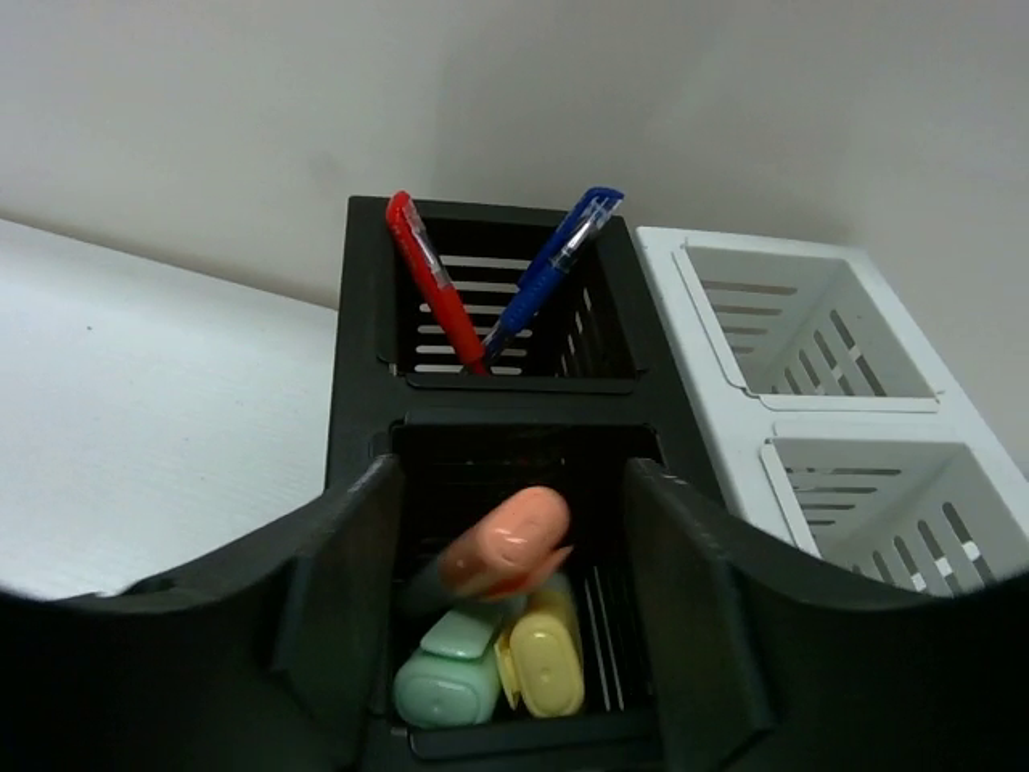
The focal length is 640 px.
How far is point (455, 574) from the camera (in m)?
0.15
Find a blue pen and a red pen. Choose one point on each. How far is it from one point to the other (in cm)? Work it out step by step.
Blue pen: pixel (549, 272), depth: about 23.9 cm
Red pen: pixel (405, 224), depth: about 22.1 cm
Gap across the image: about 5.3 cm
Depth gap = 23.9 - 22.1 = 1.8 cm
Total distance = sqrt(gap across the image^2 + depth gap^2) = sqrt(5.3^2 + 1.8^2) = 5.6 cm
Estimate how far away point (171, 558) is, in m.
0.26
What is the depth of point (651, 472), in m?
0.13
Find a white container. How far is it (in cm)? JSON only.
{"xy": [852, 449], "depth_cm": 20.2}
